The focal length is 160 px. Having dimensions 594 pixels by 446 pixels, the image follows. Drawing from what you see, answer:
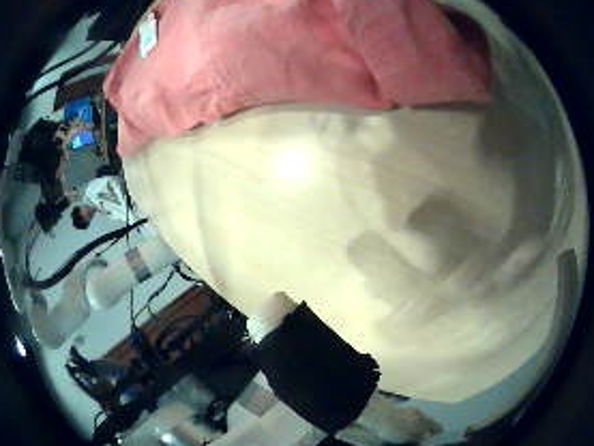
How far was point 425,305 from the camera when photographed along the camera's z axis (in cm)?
8.7

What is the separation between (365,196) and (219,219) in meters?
0.143

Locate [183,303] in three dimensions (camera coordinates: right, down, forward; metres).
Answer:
(-1.136, 0.809, 1.295)

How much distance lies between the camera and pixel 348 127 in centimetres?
7.4

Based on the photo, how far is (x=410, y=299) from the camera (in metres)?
0.092

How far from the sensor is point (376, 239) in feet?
0.297

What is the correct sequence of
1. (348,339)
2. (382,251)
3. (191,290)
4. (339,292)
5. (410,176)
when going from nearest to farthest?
(410,176), (382,251), (339,292), (348,339), (191,290)

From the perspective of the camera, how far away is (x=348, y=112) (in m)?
0.070

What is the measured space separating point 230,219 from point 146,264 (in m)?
0.386

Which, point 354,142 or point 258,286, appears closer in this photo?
point 354,142

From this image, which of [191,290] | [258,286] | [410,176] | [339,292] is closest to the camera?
[410,176]

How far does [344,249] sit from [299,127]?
0.265 feet

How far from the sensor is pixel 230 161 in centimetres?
12.2

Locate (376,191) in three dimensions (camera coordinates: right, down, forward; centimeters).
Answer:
(4.2, -1.6, 8.0)

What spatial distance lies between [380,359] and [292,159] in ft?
0.705

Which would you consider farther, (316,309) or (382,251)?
(316,309)

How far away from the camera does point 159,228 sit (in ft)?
1.074

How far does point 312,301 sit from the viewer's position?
0.467 feet

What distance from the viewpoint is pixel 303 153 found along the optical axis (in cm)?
9.1

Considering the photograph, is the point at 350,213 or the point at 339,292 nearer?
the point at 350,213

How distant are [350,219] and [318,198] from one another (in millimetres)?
23

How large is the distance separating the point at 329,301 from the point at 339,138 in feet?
0.407

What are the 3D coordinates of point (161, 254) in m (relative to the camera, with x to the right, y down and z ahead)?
(-0.373, 0.085, 0.357)
